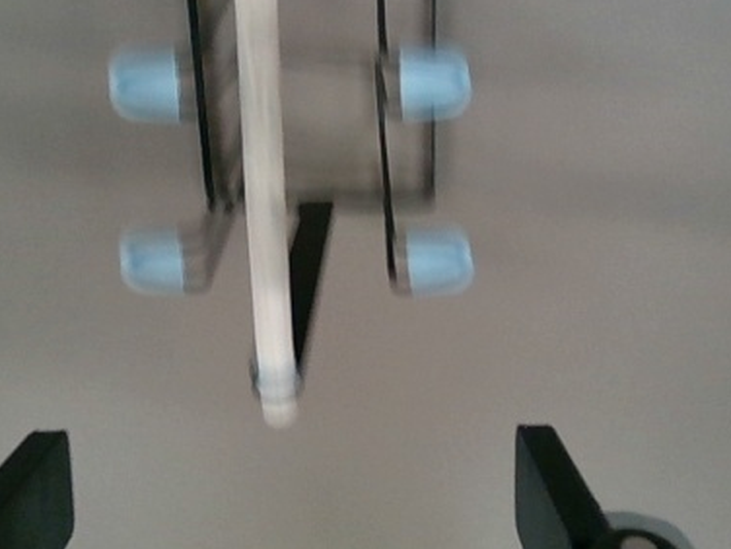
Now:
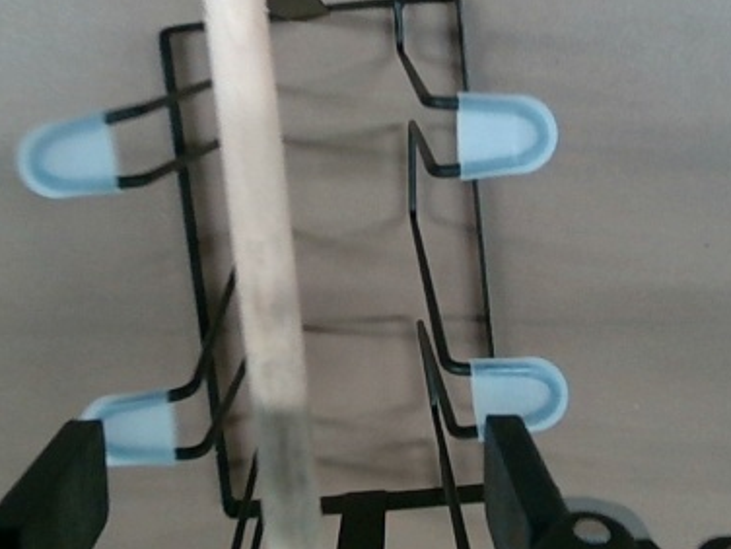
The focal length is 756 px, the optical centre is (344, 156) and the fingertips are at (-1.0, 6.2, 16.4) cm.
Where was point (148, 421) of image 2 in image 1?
[160, 75]
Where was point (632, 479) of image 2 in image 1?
[533, 203]
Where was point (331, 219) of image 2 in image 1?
out of view
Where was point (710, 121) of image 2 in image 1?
out of view
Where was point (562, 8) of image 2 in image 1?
out of view
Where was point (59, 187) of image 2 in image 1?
out of view
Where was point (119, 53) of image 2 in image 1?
out of view
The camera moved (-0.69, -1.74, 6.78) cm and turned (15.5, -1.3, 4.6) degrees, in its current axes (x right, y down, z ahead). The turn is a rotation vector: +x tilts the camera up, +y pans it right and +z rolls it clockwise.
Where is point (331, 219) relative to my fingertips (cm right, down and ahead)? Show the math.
Same point in image 1: out of view, so can't triangulate
Depth ≈ 33.9 cm
Right of the camera = (x - centre x) * depth / focal length = (331 - 344) * 33.9 / 756 = -0.6 cm
Down from the camera = (y - centre y) * depth / focal length = (219 - 156) * 33.9 / 756 = 2.8 cm
Offset = (right, down, depth) - fingertips = (-0.6, 2.8, 33.9) - (-1.0, 6.2, 16.4) = (0.4, -3.4, 17.5) cm
Between the fingers? no
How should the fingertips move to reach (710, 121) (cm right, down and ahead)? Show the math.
Same point in image 1: out of view, so can't triangulate
Depth ≈ 32.4 cm
Right of the camera = (x - centre x) * depth / focal length = (710 - 344) * 32.4 / 756 = 15.7 cm
Down from the camera = (y - centre y) * depth / focal length = (121 - 156) * 32.4 / 756 = -1.5 cm
Offset = (right, down, depth) - fingertips = (15.7, -1.5, 32.4) - (-1.0, 6.2, 16.4) = (16.7, -7.7, 16.0) cm
Between the fingers? no
